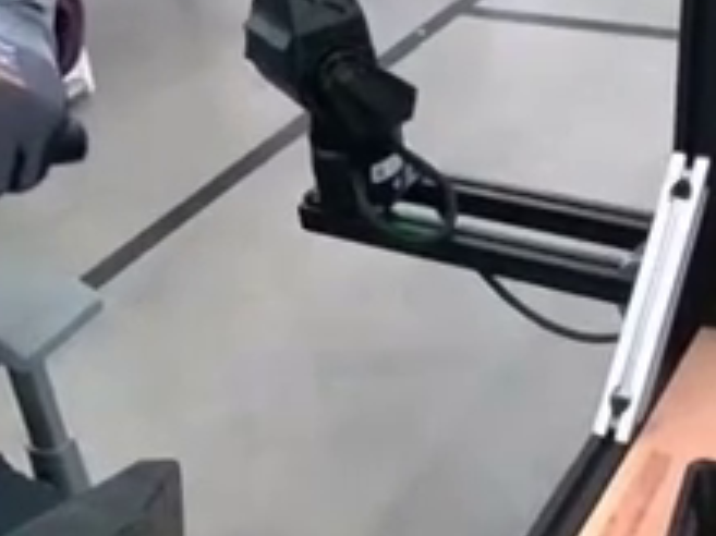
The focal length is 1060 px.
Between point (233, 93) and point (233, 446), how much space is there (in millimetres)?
1447

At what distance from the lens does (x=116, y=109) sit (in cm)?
302.3

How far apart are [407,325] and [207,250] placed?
54.8cm

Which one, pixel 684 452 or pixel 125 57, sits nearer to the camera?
pixel 684 452

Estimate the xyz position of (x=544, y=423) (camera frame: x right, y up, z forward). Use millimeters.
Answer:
(311, -260, 1756)

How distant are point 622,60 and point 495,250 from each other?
2.35m

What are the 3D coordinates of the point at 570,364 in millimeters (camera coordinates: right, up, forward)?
(378, -173, 1874)

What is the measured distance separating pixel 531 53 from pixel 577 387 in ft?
4.59

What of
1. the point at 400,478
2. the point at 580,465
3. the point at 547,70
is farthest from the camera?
the point at 547,70

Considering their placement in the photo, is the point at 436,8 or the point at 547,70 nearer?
the point at 547,70

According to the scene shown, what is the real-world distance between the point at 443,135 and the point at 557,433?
110.3 centimetres

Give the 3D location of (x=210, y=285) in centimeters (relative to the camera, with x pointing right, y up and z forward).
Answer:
(-30.7, -4.0, 223.1)

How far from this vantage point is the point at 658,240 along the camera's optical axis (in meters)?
0.55

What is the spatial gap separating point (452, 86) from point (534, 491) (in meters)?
1.50

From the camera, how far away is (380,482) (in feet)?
5.57

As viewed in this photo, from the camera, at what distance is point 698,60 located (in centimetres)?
52.2

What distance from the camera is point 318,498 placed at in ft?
5.54

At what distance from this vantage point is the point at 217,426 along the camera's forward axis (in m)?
1.86

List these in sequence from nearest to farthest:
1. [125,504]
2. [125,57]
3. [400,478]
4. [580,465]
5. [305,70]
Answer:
[125,504], [580,465], [305,70], [400,478], [125,57]

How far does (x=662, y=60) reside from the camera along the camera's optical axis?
2837 mm

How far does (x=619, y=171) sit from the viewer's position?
94.31 inches

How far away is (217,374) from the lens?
197.8cm

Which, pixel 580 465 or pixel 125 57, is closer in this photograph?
pixel 580 465
